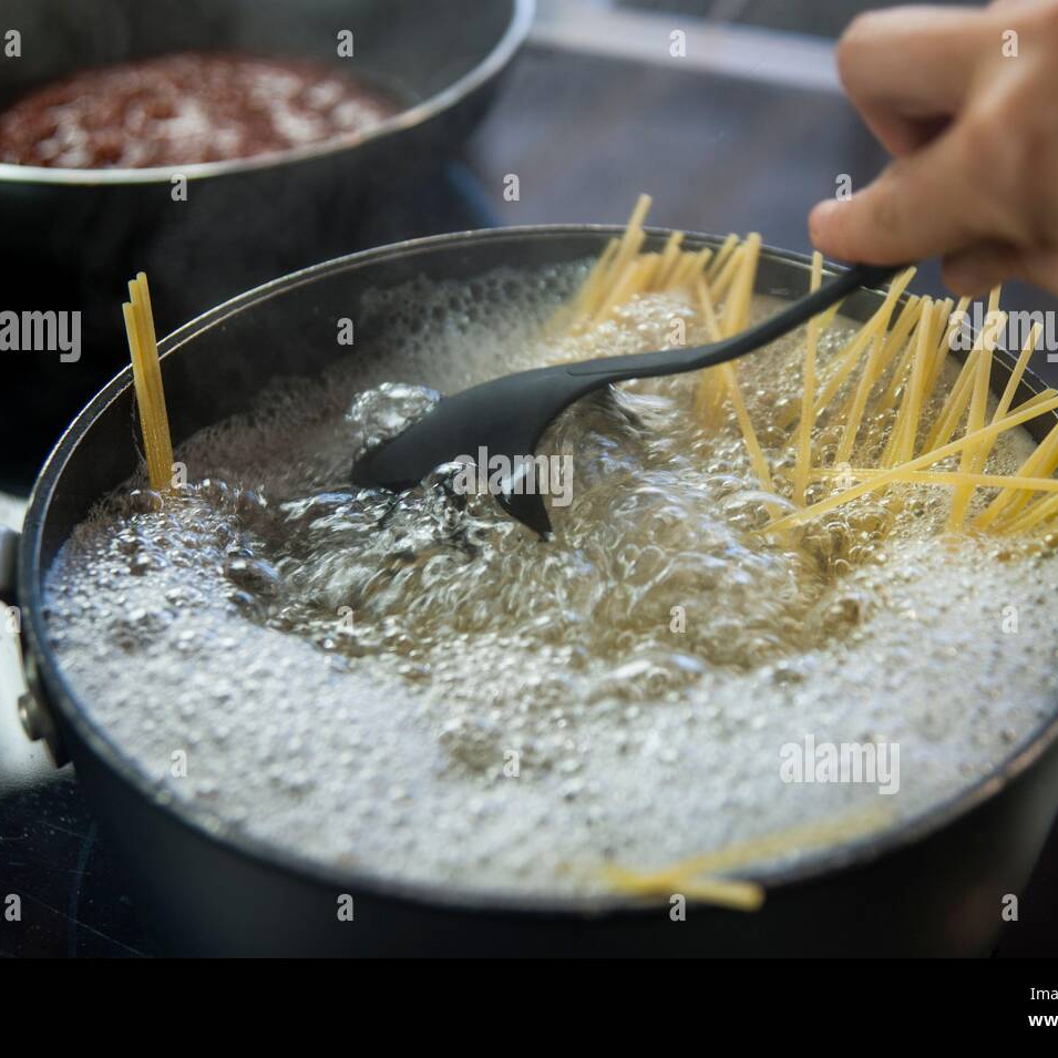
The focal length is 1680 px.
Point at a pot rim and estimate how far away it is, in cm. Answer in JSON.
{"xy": [511, 899], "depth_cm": 31.2}
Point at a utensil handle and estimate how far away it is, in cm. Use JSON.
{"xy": [739, 340], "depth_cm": 40.1}
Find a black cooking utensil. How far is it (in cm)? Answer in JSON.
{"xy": [552, 390], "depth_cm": 43.0}
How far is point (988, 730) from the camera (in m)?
0.354
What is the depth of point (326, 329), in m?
0.485
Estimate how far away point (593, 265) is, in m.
0.508
